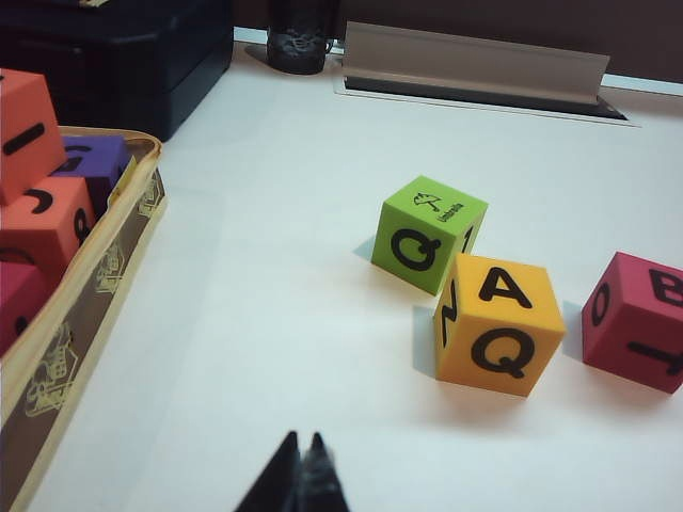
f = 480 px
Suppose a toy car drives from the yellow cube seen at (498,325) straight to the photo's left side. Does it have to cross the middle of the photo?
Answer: Yes.
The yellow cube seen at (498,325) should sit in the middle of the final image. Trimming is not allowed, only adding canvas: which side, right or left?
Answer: Right.
